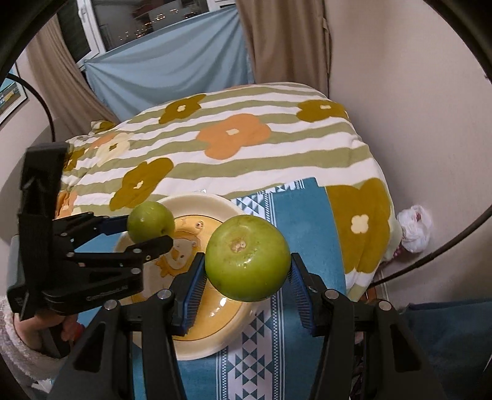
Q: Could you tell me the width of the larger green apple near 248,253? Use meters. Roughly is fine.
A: 0.05 m
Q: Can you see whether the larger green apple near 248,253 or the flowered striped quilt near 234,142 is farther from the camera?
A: the flowered striped quilt
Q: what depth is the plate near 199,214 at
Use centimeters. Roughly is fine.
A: 25 cm
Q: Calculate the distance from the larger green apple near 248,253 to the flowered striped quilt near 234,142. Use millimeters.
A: 622 mm
